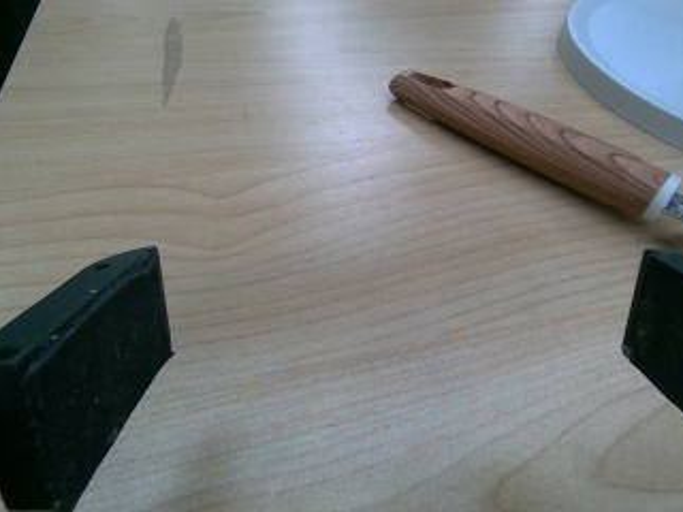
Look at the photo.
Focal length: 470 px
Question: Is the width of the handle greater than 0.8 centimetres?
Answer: Yes

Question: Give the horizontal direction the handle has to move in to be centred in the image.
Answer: left

